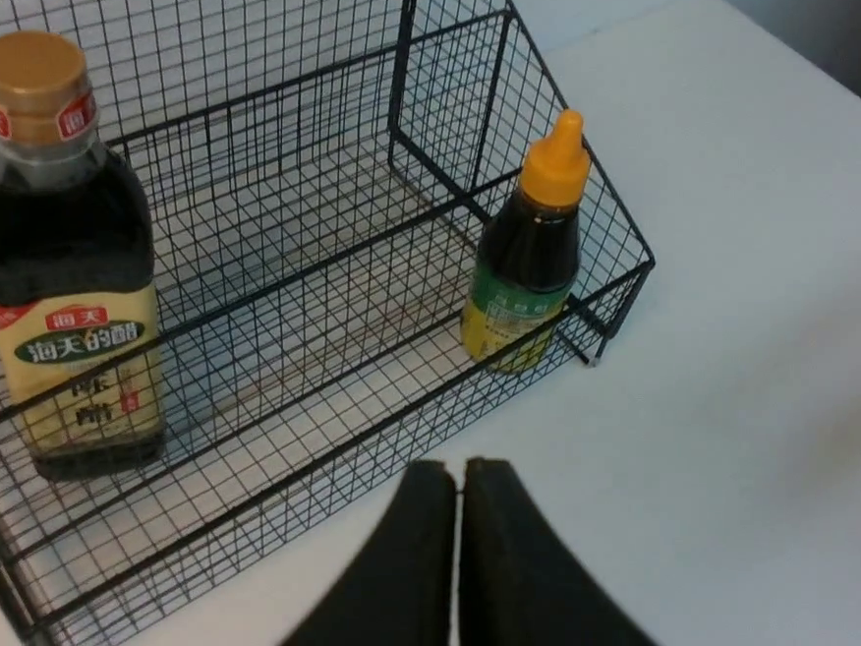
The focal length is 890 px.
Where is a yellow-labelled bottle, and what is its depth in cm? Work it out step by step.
Position in the image: (529, 246)
Opposite edges: (488, 226), (579, 248)
Apparent size = sqrt((579 - 488)^2 + (248 - 226)^2) = 94 px
True size: about 4.9 cm
Depth = focal length * true size / apparent size = 890 * 4.9 / 94 = 46.4 cm
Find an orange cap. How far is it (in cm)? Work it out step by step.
Position in the image: (554, 165)
Opposite edges: (546, 206), (570, 110)
Apparent size = sqrt((570 - 546)^2 + (206 - 110)^2) = 99 px
True size: about 4.7 cm
Depth = focal length * true size / apparent size = 890 * 4.7 / 99 = 42.3 cm
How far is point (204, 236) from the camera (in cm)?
59.7
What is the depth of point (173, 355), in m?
0.53
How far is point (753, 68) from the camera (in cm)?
81.6
